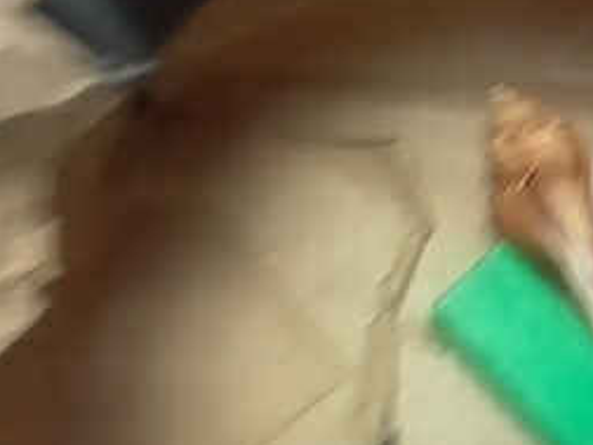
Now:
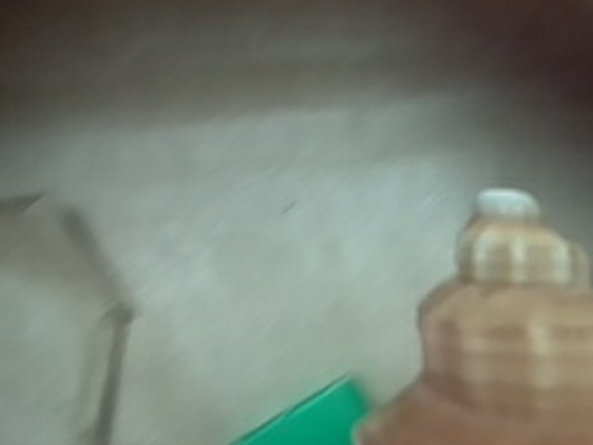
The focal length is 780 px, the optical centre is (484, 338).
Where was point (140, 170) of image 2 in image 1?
[459, 141]
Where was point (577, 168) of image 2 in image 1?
out of view
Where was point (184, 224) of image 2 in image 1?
[481, 179]
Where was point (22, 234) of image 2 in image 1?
[376, 167]
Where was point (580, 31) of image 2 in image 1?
out of view
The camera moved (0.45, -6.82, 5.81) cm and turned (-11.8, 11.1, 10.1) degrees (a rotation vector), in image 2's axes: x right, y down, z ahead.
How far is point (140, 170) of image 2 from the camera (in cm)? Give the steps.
In image 1: (459, 141)
Lens distortion: too large to triangulate
Depth ≈ 16.1 cm
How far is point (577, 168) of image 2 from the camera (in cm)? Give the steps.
In image 1: out of view, so can't triangulate
Depth ≈ 17.7 cm
